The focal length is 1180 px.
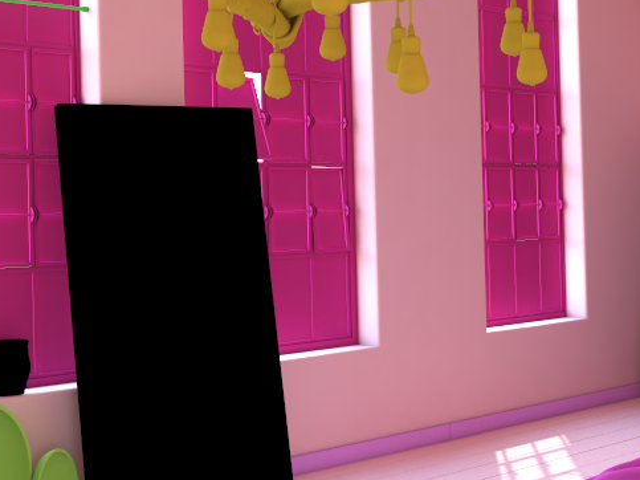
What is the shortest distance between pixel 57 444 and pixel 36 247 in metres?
1.04

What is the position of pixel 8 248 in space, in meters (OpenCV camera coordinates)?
(-1.62, 0.04, 6.22)

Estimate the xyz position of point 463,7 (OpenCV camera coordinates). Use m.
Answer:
(1.02, -1.66, 8.31)

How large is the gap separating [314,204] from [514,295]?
7.12 ft

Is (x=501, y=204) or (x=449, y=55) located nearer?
(x=449, y=55)

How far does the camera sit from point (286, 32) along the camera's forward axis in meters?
4.75

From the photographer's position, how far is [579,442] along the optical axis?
26.0 ft

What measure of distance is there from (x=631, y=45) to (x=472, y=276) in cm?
280

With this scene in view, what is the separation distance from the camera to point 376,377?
7.72 metres

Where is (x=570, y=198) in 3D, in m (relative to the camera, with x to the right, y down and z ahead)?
(2.01, -0.34, 9.36)

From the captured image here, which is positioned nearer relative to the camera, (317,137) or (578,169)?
(317,137)

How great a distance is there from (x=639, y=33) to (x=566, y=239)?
6.33 ft

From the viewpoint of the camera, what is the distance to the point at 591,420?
8.70m

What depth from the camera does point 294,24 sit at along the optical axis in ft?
15.6

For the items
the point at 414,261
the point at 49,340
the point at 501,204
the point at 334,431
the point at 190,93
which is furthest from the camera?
the point at 501,204

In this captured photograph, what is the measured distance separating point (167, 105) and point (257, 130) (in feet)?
2.69

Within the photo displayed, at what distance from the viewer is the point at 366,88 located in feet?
25.4

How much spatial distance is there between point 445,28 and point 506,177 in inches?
54.5

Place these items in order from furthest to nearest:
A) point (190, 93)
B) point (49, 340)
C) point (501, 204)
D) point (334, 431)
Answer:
point (501, 204), point (334, 431), point (190, 93), point (49, 340)

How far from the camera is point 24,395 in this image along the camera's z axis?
6.05 m

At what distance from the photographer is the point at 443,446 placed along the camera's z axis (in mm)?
7954

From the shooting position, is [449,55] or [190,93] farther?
[449,55]

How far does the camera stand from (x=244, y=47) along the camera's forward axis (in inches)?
286
